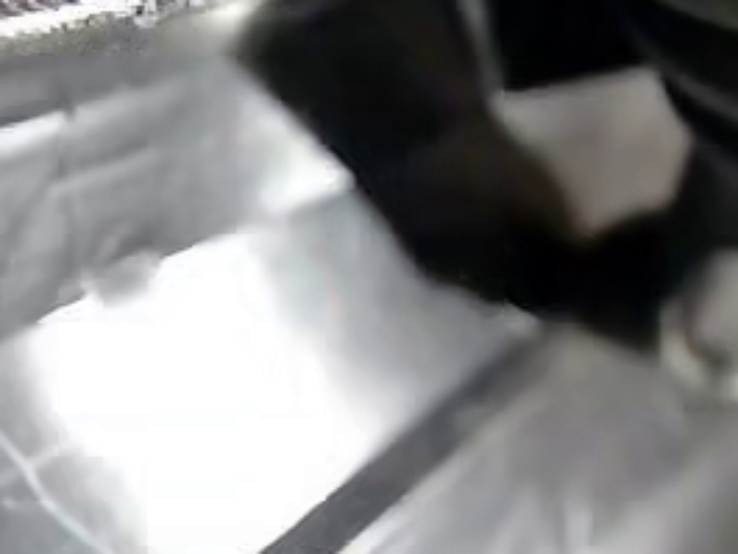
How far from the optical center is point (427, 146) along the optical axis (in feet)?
0.31

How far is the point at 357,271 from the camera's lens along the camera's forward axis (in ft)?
0.29

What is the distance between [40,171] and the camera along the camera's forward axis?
0.06 meters

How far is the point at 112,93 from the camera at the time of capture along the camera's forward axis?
66 millimetres

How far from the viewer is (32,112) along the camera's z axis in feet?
0.20

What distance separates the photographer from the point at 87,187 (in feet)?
0.21
